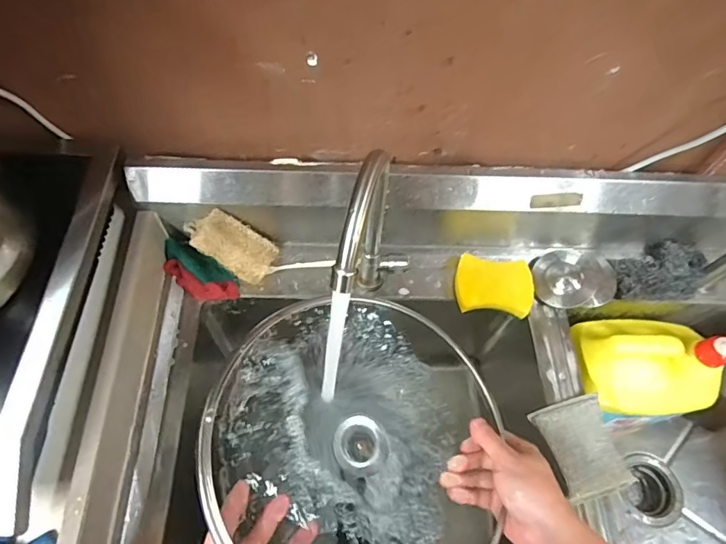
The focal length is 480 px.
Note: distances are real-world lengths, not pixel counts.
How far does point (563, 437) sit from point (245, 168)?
49.5 cm

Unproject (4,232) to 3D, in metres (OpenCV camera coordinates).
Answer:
(-0.366, -0.041, 0.491)

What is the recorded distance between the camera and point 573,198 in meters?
0.622

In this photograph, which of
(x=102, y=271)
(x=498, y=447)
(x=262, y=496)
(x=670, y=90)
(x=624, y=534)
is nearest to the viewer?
(x=262, y=496)

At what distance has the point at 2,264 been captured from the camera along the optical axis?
0.475 meters

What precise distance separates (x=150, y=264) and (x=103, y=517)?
0.939ft

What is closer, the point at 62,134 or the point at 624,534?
the point at 62,134

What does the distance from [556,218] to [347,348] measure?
398 mm

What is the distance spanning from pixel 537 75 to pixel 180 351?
531mm

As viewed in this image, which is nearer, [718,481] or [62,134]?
[62,134]

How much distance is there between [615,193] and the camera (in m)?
0.621

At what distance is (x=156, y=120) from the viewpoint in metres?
0.576

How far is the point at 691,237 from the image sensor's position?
68.4 centimetres

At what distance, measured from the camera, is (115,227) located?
635 mm

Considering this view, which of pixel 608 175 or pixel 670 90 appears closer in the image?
pixel 670 90

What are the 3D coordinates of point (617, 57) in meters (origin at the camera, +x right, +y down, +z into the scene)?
(0.269, -0.226, 0.510)

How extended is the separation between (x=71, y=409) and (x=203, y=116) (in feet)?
1.198

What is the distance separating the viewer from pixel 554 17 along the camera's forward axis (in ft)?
1.553

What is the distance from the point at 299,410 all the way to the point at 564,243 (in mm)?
466

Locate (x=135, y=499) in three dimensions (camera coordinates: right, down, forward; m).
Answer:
(-0.250, 0.250, 0.526)

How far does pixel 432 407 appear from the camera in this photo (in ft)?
1.720

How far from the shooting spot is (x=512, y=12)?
1.534 ft

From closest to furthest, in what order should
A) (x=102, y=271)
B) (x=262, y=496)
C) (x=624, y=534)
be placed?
(x=262, y=496) < (x=102, y=271) < (x=624, y=534)
